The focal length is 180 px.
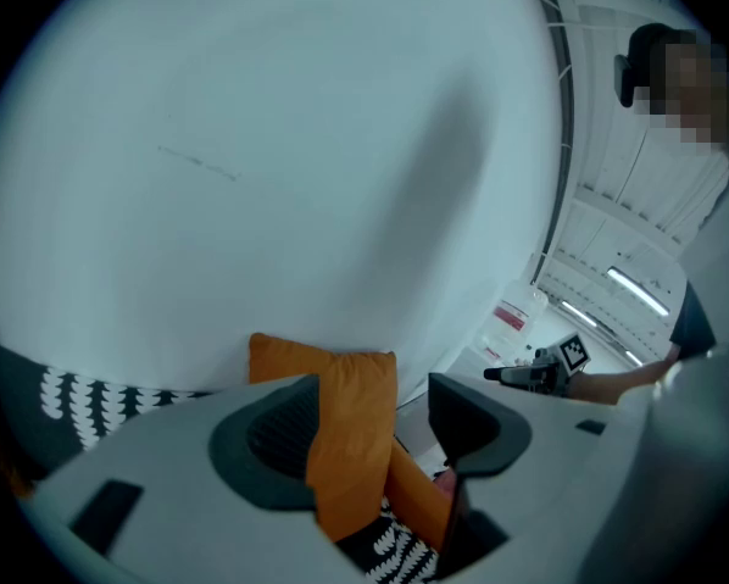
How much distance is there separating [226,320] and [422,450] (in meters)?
1.326

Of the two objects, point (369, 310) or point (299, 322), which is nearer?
point (299, 322)

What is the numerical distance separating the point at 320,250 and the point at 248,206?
0.115 m

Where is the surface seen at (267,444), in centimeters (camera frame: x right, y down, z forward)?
(-3.5, 5.5, 5.1)

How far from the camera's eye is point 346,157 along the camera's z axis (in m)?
0.214

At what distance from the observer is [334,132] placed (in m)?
0.186

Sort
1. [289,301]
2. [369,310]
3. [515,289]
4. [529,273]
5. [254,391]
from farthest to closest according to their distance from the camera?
[529,273] → [515,289] → [369,310] → [289,301] → [254,391]

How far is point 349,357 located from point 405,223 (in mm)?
302

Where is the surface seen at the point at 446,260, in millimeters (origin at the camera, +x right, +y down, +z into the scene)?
(240, -93, 504)

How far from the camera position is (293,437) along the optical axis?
0.065m

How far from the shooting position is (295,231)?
231 millimetres

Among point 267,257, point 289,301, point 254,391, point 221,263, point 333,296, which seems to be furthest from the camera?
point 333,296

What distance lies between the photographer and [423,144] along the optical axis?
0.261m

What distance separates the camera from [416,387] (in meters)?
1.181

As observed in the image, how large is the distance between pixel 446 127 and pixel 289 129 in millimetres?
295

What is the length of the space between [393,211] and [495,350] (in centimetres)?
100.1

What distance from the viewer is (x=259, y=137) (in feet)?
0.482

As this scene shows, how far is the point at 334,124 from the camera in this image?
7.11 inches

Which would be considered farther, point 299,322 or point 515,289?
point 515,289

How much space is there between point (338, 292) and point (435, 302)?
1.334ft

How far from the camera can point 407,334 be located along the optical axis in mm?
604

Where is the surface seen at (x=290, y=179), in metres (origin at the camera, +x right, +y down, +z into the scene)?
(-0.089, -0.134, 0.193)

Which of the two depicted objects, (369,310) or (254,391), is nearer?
(254,391)
